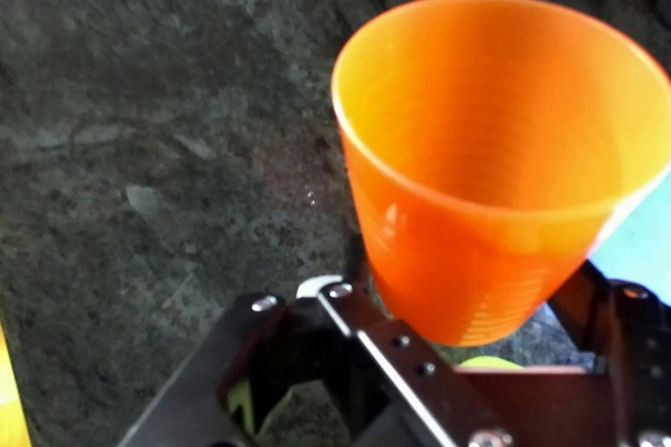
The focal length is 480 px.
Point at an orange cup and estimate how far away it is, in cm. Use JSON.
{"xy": [509, 111], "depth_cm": 14.3}
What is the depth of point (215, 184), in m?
0.229
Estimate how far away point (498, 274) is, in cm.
10.2
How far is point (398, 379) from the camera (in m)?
0.086
